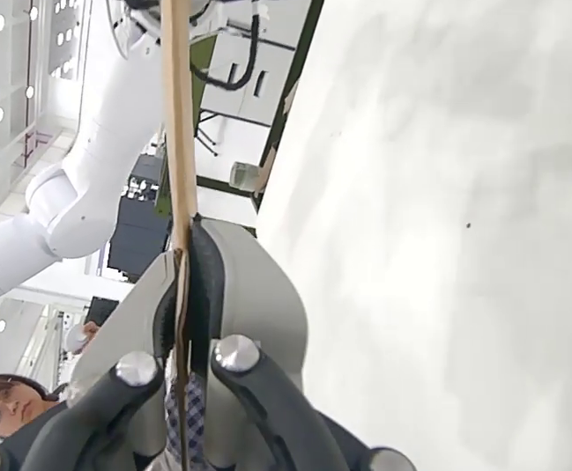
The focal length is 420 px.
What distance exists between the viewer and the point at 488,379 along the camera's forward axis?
24.9cm

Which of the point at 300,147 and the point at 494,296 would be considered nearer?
the point at 494,296

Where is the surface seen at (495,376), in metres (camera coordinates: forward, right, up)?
(0.245, 0.115, -0.078)

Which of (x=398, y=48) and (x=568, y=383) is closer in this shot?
(x=568, y=383)

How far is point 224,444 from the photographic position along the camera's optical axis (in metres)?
0.087

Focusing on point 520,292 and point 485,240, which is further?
point 485,240

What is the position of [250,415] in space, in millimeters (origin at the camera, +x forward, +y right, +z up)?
(78, -6, -34)

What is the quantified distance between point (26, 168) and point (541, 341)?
7057mm

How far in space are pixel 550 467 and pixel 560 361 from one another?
4.9 cm

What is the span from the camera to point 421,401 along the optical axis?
0.297m

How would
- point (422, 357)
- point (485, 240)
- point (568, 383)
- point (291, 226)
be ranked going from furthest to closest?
point (291, 226) → point (422, 357) → point (485, 240) → point (568, 383)

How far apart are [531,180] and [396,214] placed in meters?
0.125

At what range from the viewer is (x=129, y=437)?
76 millimetres

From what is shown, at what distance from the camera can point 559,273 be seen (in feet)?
0.736

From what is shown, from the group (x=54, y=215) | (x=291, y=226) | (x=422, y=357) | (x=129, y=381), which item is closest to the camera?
(x=129, y=381)

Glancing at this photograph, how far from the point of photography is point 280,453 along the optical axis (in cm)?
7.0

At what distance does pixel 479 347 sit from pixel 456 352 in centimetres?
2.0

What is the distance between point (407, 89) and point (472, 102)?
0.087 m

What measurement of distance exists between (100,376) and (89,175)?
1.535 ft

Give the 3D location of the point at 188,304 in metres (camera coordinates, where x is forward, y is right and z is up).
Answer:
(0.114, -0.027, -0.019)

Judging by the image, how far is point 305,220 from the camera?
559 millimetres

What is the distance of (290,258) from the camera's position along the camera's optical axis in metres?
0.583

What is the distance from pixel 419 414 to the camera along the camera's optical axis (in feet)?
0.973
